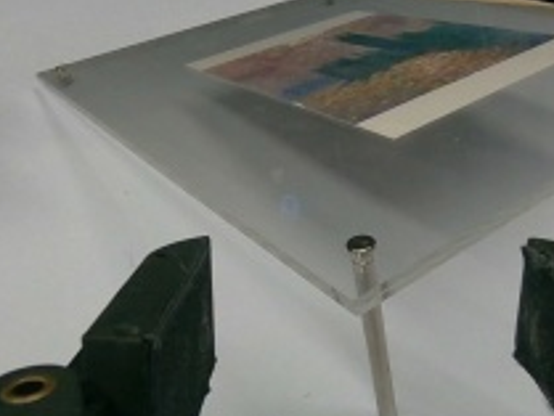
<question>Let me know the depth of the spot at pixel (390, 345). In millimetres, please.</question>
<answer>~204 millimetres</answer>
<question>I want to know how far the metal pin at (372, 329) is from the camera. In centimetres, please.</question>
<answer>~15.9 centimetres</answer>
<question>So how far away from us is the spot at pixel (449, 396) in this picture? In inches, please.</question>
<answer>~7.3 inches</answer>
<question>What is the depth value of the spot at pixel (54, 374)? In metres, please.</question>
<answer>~0.069 metres</answer>
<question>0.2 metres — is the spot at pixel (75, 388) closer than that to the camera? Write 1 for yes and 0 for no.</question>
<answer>1</answer>
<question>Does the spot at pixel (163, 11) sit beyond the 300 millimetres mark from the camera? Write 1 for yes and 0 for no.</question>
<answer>1</answer>
